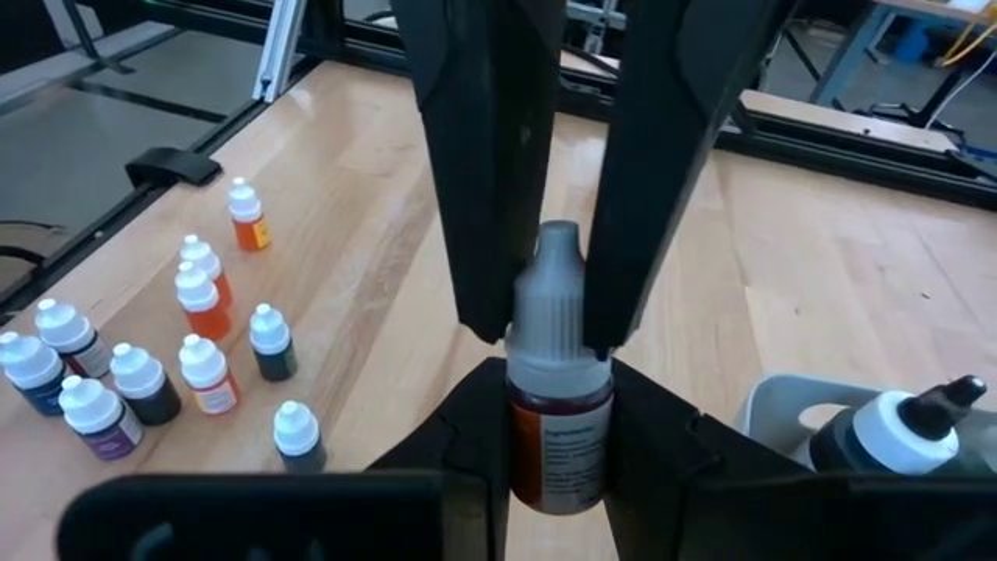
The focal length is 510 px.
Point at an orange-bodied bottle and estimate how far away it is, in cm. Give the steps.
Pixel: (243, 201)
Endpoints: (238, 177), (256, 250)
Apparent size = √((256 − 238)² + (250 − 177)²) = 75 px
True size ≈ 4.7 cm
Distance from the camera = focal length × true size / apparent size = 510 × 4.7 / 75 = 32.0 cm
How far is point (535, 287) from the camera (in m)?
0.07
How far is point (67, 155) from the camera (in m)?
1.66
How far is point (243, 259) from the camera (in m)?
0.32
